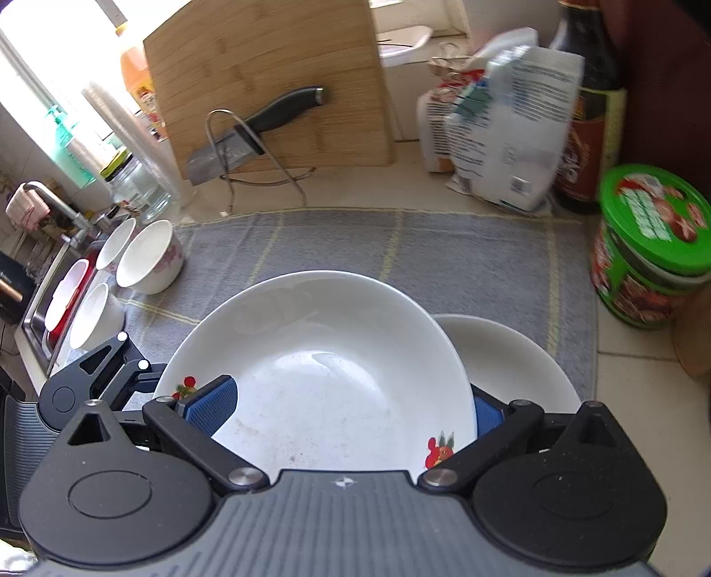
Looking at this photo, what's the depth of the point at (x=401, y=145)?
Approximately 374mm
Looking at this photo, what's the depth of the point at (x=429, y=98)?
Approximately 266mm
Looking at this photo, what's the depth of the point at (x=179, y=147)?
Approximately 402mm
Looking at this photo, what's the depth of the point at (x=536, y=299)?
Approximately 218mm
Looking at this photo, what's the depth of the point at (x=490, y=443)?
Approximately 67mm
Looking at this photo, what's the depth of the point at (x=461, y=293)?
Approximately 244mm
